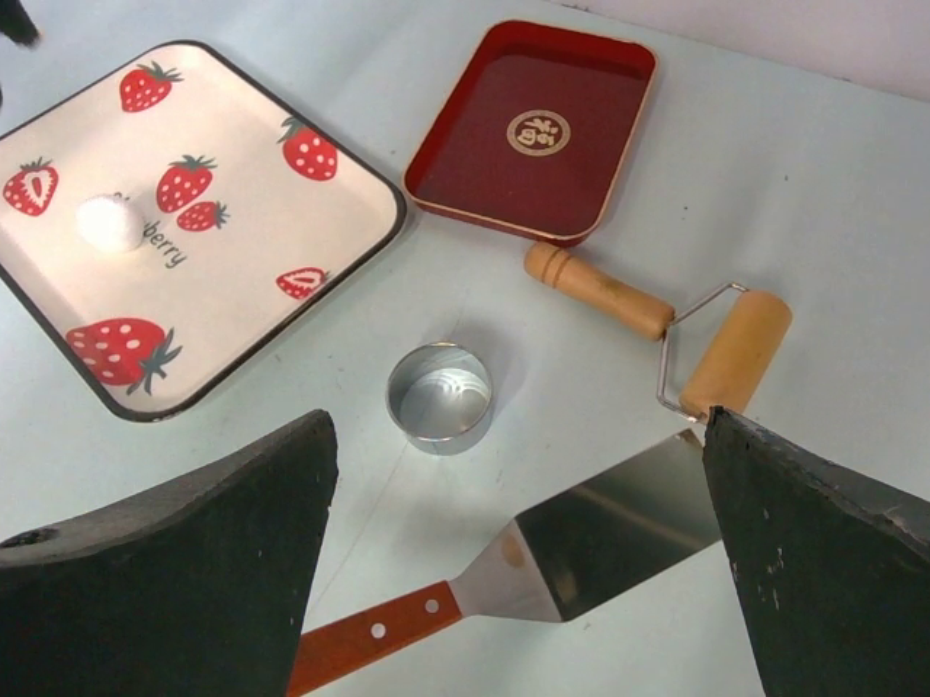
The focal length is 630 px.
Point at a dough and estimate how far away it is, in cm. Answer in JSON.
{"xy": [111, 222], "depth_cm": 50.3}
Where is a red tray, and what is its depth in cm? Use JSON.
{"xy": [532, 131], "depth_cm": 55.0}
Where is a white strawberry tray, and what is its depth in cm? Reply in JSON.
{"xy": [336, 276], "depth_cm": 48.5}
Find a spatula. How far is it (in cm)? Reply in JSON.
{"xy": [597, 530], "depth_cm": 39.3}
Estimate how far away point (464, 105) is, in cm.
56.8
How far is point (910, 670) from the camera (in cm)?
7.5
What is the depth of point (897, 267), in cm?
47.2
